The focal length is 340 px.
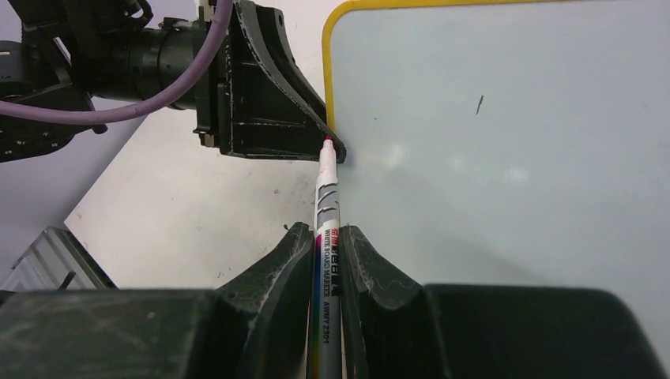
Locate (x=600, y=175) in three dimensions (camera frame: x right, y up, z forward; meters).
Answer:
(0.141, 0.007, 0.178)

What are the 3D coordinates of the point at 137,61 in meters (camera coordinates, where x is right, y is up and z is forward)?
(-0.134, 0.088, 0.233)

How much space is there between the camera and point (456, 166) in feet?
0.683

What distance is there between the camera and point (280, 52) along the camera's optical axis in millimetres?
244

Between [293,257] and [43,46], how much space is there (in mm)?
227

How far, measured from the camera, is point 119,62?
23.3 cm

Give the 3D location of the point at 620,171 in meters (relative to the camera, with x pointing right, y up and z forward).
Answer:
(0.148, 0.009, 0.174)

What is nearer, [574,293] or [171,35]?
[574,293]

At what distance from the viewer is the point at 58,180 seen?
23.35 inches

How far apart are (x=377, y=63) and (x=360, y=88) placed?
0.73 inches

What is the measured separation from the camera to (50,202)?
598mm

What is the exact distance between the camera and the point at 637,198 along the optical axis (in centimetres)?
17.4

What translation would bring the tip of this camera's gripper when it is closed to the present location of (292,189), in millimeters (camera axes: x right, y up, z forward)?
(-50, 17, 306)

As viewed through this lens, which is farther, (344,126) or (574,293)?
(344,126)

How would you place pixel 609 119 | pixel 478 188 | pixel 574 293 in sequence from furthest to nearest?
1. pixel 478 188
2. pixel 609 119
3. pixel 574 293

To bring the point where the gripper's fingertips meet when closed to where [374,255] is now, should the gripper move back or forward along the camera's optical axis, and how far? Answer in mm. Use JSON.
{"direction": "back", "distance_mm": 48}

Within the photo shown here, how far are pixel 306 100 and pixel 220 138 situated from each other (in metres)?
0.066

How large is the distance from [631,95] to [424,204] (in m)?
0.119

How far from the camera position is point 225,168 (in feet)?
1.691

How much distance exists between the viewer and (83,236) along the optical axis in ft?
1.868

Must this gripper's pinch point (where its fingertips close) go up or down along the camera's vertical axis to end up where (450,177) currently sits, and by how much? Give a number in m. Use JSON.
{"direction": "up", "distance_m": 0.025}

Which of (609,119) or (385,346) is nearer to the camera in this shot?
(385,346)

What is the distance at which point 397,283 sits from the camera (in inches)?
3.16

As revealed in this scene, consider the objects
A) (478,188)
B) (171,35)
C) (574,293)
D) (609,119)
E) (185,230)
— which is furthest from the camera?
(185,230)

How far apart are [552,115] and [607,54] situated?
35 millimetres

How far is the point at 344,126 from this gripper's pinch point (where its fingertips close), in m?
0.105
